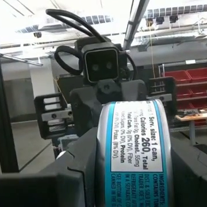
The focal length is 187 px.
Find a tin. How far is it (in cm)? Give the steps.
Location: (134, 150)
Edge pixels: (102, 156), (169, 152)
Size in the image = sqrt((169 - 102)^2 + (156 - 152)^2) = 67 px
Actual size: about 2.8 cm
Distance = focal length * actual size / size in the image = 187 * 2.8 / 67 = 7.8 cm
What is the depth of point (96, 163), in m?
0.079
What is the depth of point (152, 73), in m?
4.906
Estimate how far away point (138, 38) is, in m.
4.836
